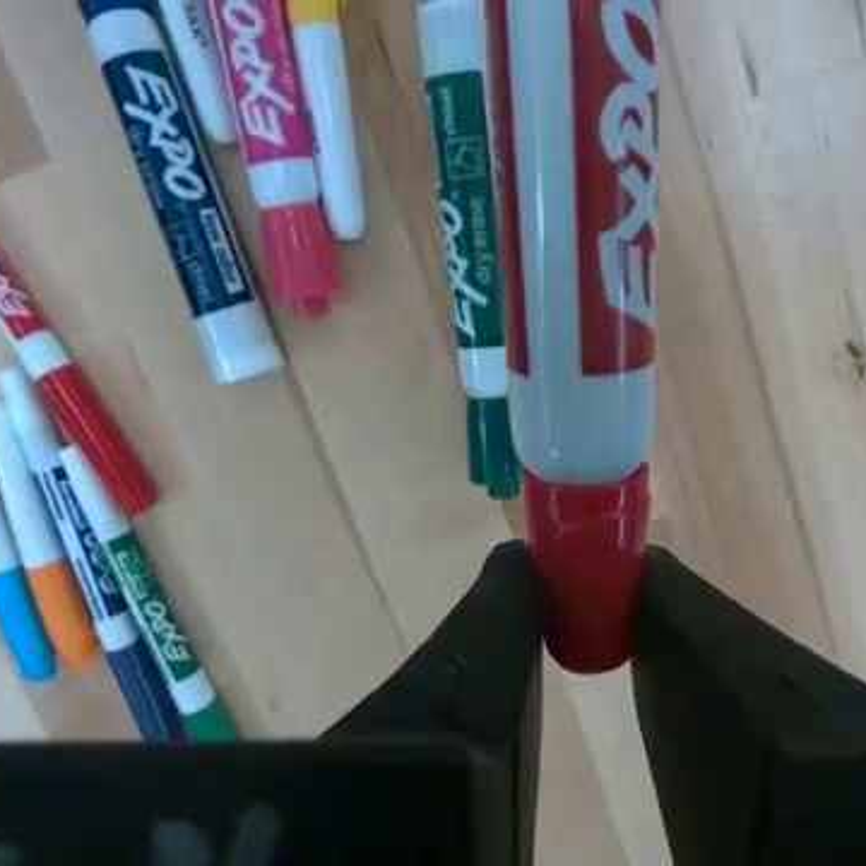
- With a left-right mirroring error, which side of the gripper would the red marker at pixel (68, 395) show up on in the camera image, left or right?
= right
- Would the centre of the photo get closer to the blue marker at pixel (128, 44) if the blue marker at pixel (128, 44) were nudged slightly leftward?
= no
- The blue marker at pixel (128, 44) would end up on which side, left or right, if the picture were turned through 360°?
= left
